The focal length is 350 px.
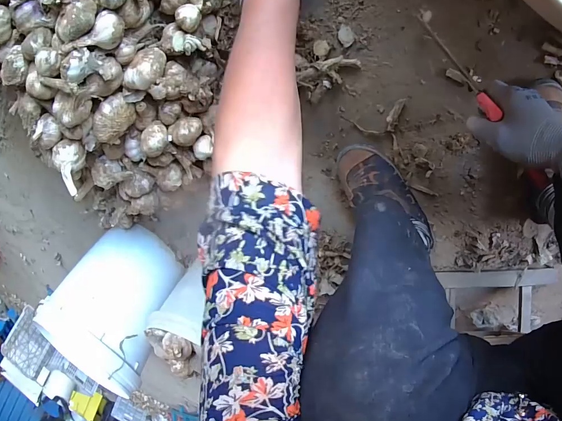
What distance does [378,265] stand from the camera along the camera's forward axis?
0.319 meters

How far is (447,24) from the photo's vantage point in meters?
0.351

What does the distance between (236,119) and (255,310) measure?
14.5 centimetres

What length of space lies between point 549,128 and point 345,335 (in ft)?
0.812

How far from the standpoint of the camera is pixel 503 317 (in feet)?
2.072

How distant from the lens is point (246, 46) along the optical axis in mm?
280

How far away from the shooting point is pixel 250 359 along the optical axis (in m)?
0.190

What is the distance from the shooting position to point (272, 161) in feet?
0.863

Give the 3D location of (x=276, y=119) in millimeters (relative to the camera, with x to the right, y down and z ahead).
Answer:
(-5, -70, 265)

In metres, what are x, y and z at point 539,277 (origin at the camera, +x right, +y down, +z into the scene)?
(0.469, 0.132, 0.504)

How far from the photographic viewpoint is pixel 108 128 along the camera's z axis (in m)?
0.449

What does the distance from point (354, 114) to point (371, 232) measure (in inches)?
8.04

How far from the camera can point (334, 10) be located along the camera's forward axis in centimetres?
39.6

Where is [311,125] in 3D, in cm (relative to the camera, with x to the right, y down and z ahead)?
(4.3, -12.9, 52.0)

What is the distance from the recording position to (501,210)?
18.86 inches
